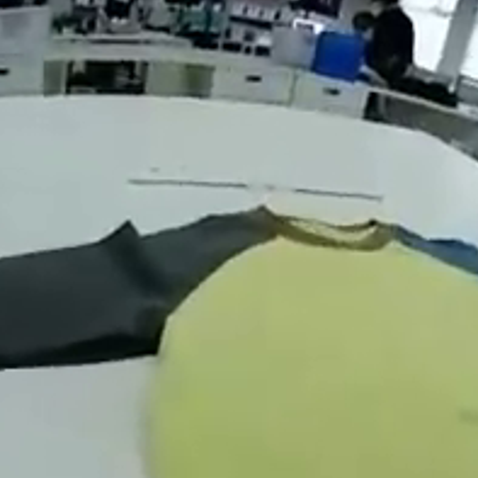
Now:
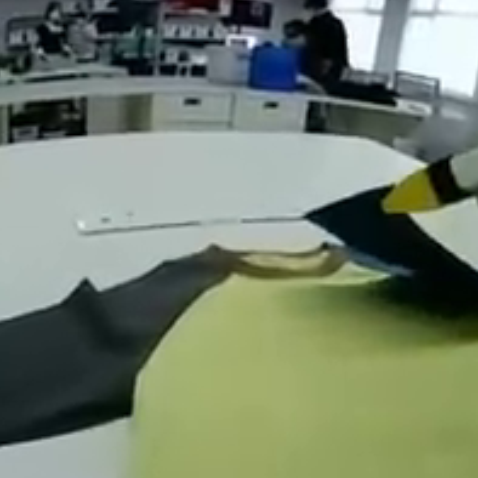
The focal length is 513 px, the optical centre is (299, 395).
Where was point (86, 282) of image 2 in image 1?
[128, 225]
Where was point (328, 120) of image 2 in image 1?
[387, 112]
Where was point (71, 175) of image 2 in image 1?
[124, 130]
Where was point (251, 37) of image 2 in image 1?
[318, 23]
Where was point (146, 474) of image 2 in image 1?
[164, 414]
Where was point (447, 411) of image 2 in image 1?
out of view
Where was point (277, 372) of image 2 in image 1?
[312, 334]
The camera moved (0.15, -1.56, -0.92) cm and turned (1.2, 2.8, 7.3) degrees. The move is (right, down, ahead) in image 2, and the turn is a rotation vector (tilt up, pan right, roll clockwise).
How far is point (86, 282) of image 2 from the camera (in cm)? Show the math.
Same point in image 1: (128, 225)
Lens distortion: too large to triangulate
Estimated depth ≈ 35.9 cm
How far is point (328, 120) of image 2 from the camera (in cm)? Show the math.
Same point in image 1: (387, 112)
Lens distortion: too large to triangulate
Estimated depth ≈ 296.6 cm
